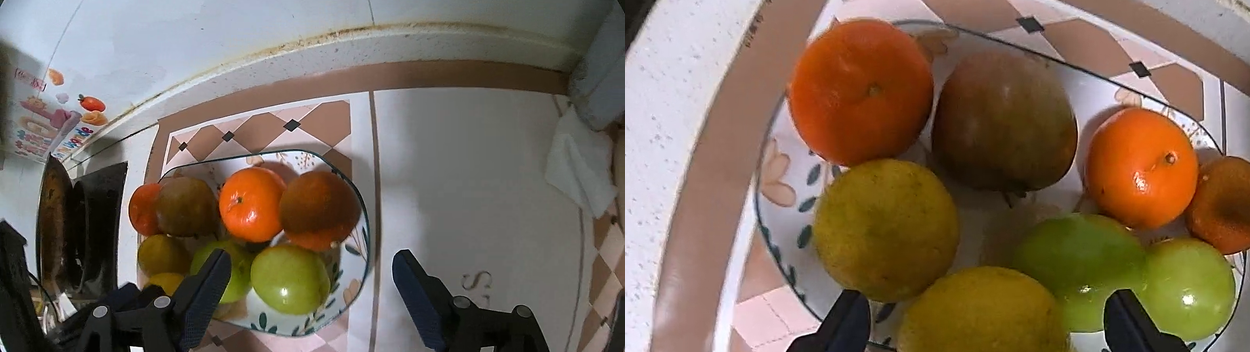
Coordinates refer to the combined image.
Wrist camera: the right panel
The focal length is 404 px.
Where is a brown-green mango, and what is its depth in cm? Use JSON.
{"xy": [1006, 122], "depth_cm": 15.1}
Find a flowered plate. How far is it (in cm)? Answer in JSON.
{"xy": [779, 175], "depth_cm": 16.6}
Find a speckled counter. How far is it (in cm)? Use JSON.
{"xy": [654, 136], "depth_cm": 17.2}
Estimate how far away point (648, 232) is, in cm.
16.2
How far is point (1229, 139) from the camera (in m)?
0.270
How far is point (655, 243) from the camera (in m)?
0.162
